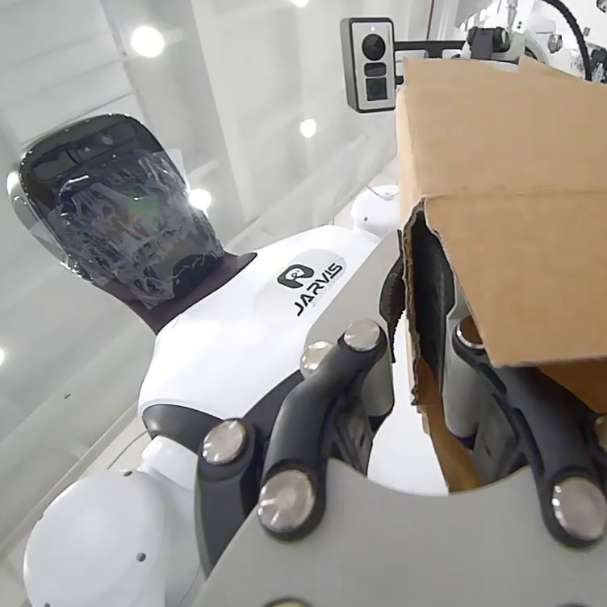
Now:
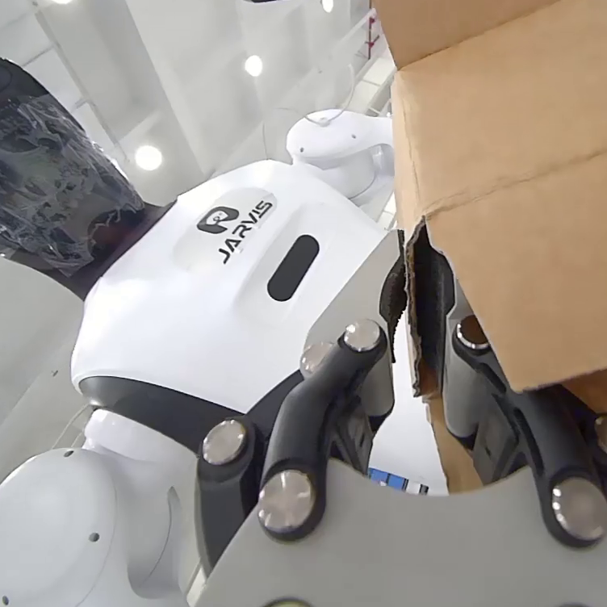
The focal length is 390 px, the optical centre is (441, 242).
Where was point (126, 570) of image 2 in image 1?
[163, 594]
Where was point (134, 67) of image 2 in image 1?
[204, 118]
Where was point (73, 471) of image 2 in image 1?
[129, 492]
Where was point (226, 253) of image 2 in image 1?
[300, 307]
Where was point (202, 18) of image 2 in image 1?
[271, 82]
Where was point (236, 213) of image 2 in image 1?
[311, 272]
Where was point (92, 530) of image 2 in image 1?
[140, 550]
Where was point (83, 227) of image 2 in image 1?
[171, 266]
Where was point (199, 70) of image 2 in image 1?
[261, 127]
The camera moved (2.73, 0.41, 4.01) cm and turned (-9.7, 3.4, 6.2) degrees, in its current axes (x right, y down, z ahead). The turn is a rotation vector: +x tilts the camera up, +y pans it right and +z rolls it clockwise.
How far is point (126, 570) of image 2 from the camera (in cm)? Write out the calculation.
Match in image 1: (163, 594)
Lens distortion: too large to triangulate
Depth by eye: about 24.8 cm
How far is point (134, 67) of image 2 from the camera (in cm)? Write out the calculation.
Match in image 1: (204, 118)
Lens distortion: too large to triangulate
Depth by eye: about 309.0 cm
